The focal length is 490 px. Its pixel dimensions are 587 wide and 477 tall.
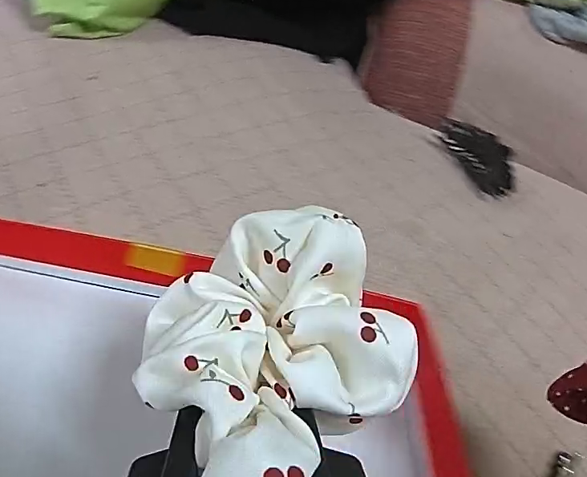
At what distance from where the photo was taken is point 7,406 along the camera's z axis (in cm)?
16.3

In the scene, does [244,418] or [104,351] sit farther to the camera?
[104,351]

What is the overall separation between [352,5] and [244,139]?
0.293 m

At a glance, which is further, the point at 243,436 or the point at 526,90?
the point at 526,90

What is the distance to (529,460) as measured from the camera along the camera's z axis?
0.747 feet

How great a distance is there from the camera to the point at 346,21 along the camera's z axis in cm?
57.6

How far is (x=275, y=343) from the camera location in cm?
11.2

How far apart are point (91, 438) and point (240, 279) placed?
0.317 ft

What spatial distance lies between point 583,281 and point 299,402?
0.383 meters

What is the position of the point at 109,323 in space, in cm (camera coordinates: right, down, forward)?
(-8.3, 3.8, 21.0)

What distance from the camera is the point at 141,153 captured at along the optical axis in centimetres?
33.8

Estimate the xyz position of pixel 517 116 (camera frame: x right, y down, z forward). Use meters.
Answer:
(0.281, -0.156, 0.561)

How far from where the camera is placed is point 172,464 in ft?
0.278

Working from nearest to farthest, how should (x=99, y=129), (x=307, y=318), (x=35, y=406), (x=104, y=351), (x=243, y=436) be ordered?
(x=243, y=436)
(x=307, y=318)
(x=35, y=406)
(x=104, y=351)
(x=99, y=129)

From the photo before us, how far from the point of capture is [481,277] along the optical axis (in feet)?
1.121

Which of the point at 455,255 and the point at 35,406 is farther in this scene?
the point at 455,255

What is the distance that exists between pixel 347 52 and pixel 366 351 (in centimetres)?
55.6

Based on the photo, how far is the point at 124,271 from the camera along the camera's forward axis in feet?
0.742

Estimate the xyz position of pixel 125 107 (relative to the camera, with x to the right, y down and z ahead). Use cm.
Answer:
(-13.6, -11.1, 38.1)

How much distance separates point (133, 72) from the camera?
0.425m

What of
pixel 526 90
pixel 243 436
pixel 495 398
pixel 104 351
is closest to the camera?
pixel 243 436

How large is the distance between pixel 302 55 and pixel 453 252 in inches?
12.77

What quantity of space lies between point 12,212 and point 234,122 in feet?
0.662
